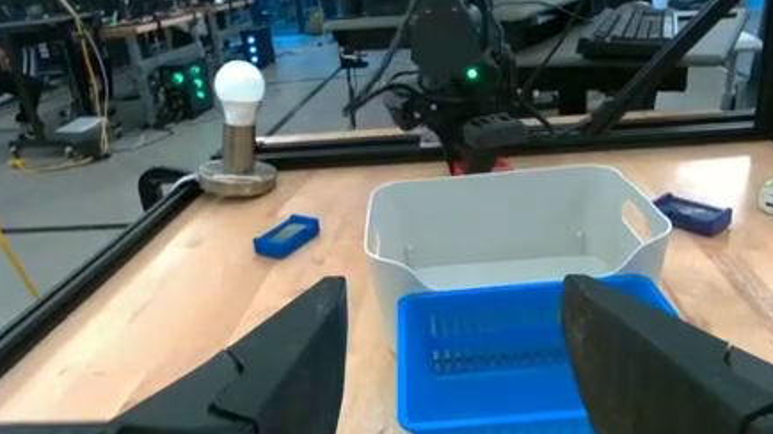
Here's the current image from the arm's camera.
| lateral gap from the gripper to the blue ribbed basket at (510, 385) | 2.2 inches right |
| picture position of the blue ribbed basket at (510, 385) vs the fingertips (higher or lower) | lower |
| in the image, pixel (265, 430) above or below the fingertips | below |
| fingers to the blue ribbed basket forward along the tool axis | 7.6 inches |
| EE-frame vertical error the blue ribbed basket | 6.8 inches down |
